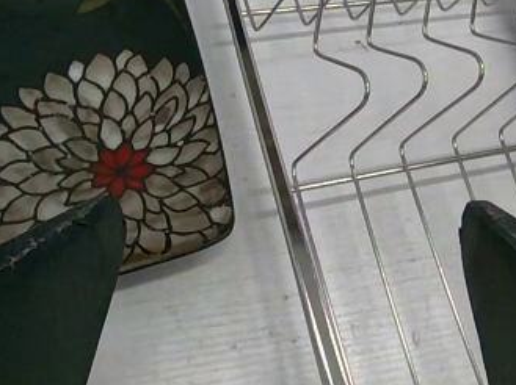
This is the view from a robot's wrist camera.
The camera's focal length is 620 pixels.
Query: With 12 o'clock as straight ahead, which is closer to the direction of the rack @ <439, 133> for a viewer at the camera looking where it looks: 3 o'clock or 9 o'clock?
Result: 3 o'clock
Query: Swinging the camera right or left would put the rack @ <439, 133> farther from the centre of view. Which is it?
Result: left
Query: Hit the black floral square plate @ <11, 83> sideways toward the farthest side edge of the frame. Which way is that, left or right?
Result: right
